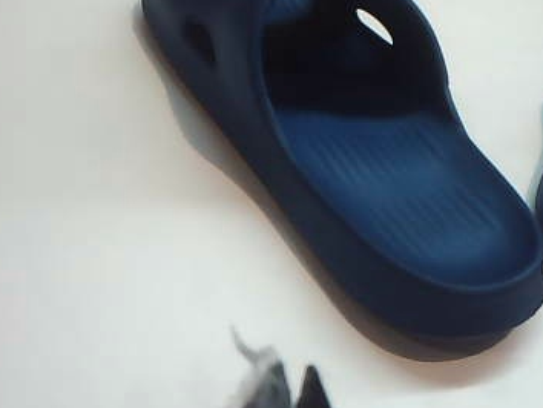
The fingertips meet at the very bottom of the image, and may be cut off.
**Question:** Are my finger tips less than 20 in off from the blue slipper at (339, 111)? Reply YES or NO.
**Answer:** YES.

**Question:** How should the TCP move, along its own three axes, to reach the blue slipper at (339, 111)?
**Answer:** 0.1 in left / 3.2 in down / 8.9 in forward.

